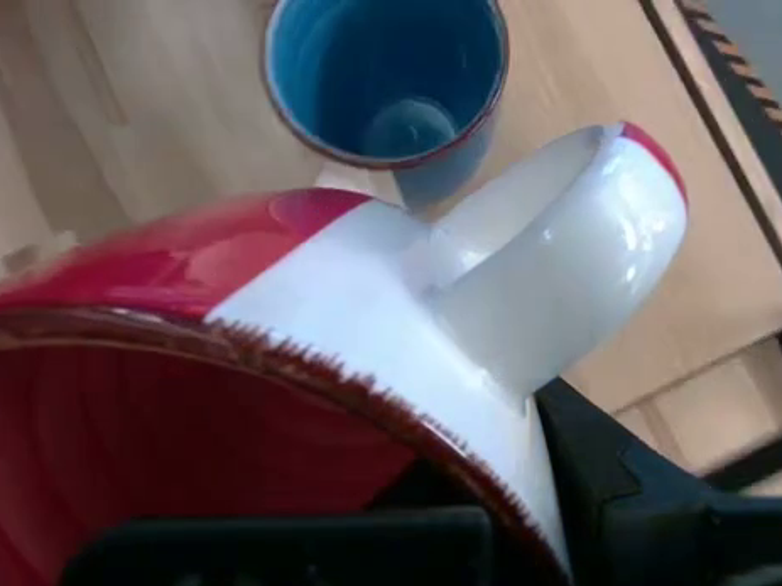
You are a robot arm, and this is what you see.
Does the white handle at 564,235 measure wider than 17 millimeters? (Y/N)
Y
Does sliding the white handle at 564,235 across to the blue mug at 384,68 bring it closer to the camera or take it farther from the camera?
farther
As the image shows it, is the white handle at 564,235 left or right of the blue mug at 384,68?
right
Does the blue mug at 384,68 need to move down or up in the image so that it reaches the white handle at 564,235?
down
